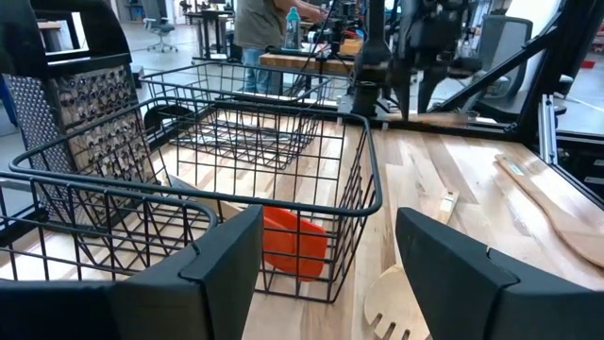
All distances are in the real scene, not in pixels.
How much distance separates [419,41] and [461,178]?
0.261m

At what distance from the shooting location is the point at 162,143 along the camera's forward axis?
23.46 inches

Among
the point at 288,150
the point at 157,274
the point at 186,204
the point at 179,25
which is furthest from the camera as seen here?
the point at 179,25

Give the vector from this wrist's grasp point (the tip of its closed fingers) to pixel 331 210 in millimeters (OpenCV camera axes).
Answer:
(8, 6, 97)

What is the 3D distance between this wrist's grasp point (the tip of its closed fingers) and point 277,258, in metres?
0.216

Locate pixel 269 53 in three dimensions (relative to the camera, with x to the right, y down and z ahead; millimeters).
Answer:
(-224, -769, 1967)

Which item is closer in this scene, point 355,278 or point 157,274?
point 157,274

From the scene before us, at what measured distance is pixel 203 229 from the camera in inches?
15.33

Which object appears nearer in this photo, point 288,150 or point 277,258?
point 277,258

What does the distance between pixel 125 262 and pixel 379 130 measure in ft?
1.971

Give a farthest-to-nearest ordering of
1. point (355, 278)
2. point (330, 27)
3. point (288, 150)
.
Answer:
point (330, 27) → point (288, 150) → point (355, 278)

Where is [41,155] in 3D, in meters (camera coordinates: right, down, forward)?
(-0.258, -0.017, 0.296)

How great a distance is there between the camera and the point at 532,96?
0.674m

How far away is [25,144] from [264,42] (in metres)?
1.964

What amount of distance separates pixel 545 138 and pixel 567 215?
10.37 inches

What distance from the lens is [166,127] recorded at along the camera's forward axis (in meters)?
0.618

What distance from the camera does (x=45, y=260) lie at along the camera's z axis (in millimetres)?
281

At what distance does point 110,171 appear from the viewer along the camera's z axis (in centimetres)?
35.7

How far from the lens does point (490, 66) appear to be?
2.518 m

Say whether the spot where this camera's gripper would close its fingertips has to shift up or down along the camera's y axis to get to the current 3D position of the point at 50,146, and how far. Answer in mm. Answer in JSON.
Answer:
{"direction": "up", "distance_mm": 42}

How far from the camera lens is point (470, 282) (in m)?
0.067

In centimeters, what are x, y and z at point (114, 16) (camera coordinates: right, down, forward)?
(-21.5, -17.7, 34.2)

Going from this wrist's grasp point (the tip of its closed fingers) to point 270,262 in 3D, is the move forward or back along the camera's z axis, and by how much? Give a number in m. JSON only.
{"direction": "forward", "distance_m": 0.206}

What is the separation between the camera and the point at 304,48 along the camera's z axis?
200.9 cm

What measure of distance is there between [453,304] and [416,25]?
1.490 feet

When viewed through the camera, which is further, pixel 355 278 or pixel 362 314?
pixel 355 278

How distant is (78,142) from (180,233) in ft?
0.496
